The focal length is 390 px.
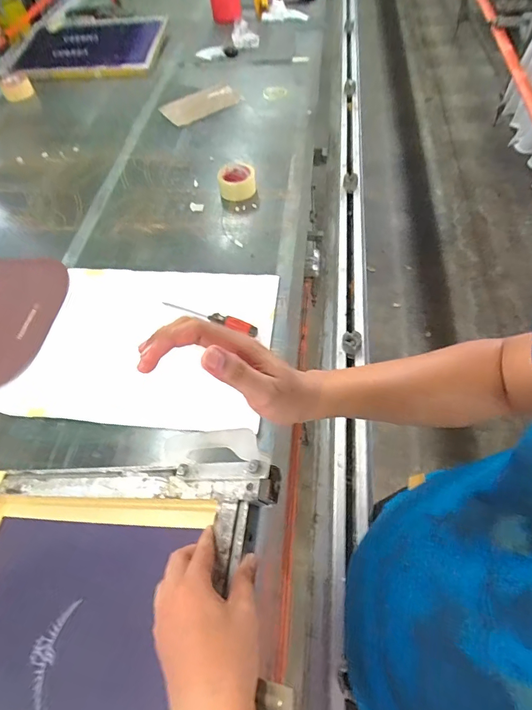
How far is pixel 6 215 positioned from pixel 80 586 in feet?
3.201

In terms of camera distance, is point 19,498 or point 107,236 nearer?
point 19,498

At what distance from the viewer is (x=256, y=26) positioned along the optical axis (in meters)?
1.490

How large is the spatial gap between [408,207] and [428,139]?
757 millimetres

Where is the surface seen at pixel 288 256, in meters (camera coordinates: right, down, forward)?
(0.052, -0.230, 0.908)

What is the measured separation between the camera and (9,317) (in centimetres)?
85.3

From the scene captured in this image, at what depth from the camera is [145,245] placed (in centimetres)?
96.4

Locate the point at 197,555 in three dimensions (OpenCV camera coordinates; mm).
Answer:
(-59, 171, 330)

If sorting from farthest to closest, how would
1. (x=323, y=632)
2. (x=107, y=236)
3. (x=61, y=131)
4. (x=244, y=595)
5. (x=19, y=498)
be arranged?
1. (x=61, y=131)
2. (x=107, y=236)
3. (x=19, y=498)
4. (x=323, y=632)
5. (x=244, y=595)

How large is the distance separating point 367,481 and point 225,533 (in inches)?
12.15

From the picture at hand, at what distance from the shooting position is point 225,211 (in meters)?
0.992

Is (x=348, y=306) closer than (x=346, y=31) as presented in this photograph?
Yes

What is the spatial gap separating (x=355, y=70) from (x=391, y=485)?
1398 mm

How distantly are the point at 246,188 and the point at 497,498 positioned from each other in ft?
3.087

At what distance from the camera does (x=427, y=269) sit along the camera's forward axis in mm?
1801

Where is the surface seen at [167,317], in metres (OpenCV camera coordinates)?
(-0.211, -0.081, 0.828)

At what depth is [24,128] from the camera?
1292 mm

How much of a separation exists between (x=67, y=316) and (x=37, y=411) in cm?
23.5

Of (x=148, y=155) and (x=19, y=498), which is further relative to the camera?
(x=148, y=155)

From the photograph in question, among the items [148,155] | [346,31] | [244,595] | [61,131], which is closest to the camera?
[244,595]

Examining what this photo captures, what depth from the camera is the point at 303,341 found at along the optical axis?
1215 millimetres

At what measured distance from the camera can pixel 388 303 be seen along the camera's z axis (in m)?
1.758

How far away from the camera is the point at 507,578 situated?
23.1 cm
